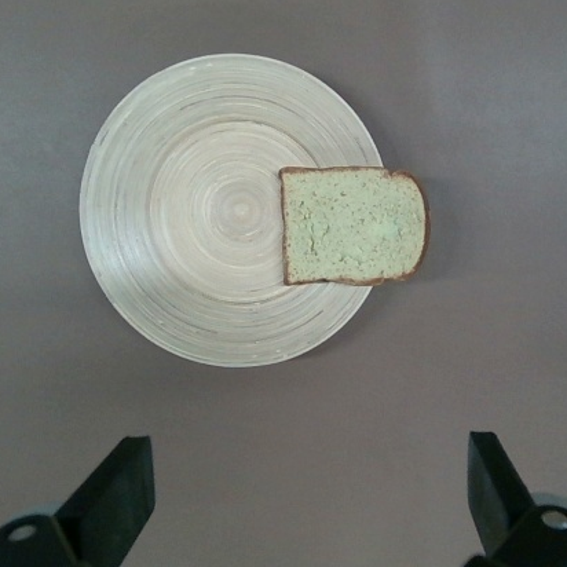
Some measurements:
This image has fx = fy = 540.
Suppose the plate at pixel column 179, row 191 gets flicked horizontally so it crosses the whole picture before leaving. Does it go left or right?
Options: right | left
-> right
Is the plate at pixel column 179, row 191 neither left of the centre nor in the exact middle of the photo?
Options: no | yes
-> no
